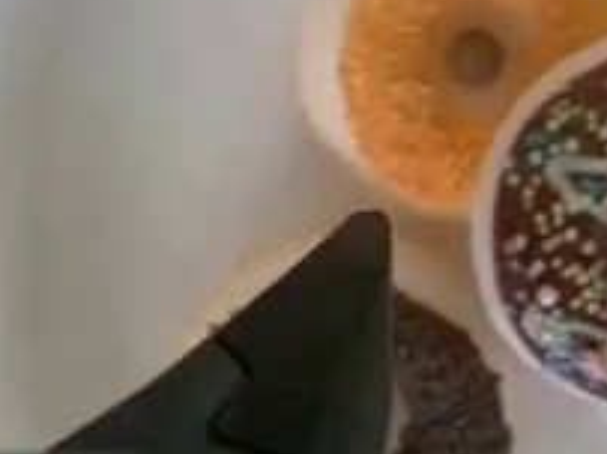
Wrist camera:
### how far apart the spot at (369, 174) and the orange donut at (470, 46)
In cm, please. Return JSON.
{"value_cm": 2.3}

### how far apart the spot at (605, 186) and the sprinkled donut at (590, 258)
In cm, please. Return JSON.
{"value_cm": 0.9}

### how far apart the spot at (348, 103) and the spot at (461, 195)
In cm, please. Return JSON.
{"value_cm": 2.0}

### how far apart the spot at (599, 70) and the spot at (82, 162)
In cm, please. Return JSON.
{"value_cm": 7.7}

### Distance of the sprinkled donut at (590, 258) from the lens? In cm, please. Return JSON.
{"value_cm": 11.6}

